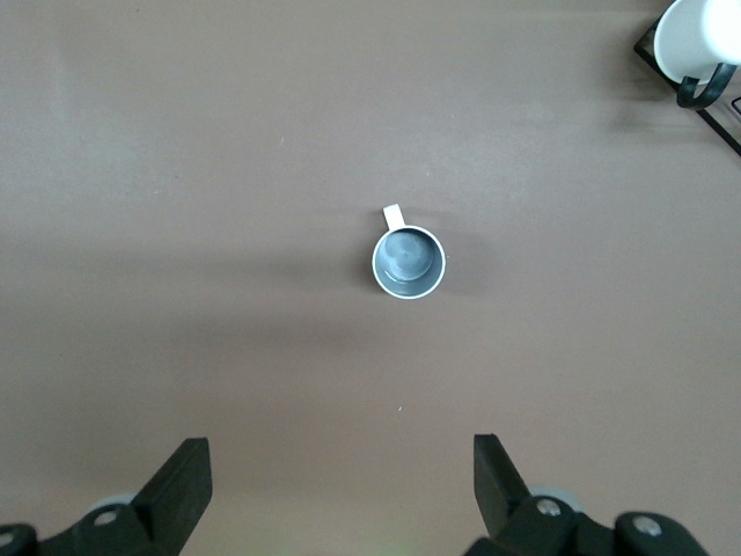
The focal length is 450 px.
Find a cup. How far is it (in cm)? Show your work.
Location: (408, 255)
Edge pixels: (379, 284), (425, 229)
Apparent span = sqrt((425 - 379)**2 + (284 - 229)**2) = 72 px
Actual span ~ 9.1 cm
Distance = focal length * actual span / apparent span = 450 * 9.1 / 72 = 56.9 cm
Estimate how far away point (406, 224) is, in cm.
59.3
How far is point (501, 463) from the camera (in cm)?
12.7
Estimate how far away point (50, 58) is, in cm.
58.2
